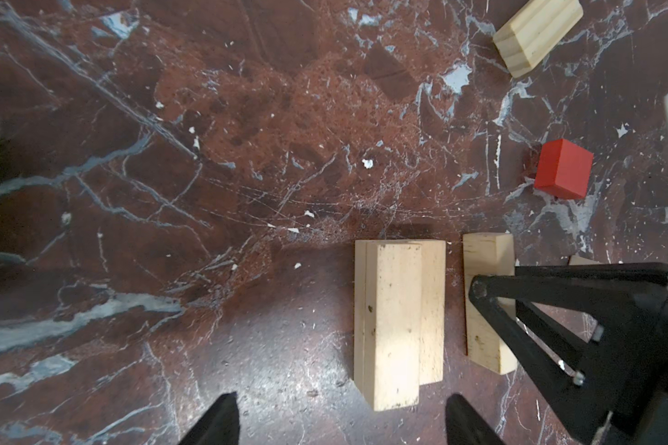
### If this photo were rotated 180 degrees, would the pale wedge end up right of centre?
no

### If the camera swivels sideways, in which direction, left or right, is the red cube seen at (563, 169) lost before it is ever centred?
left

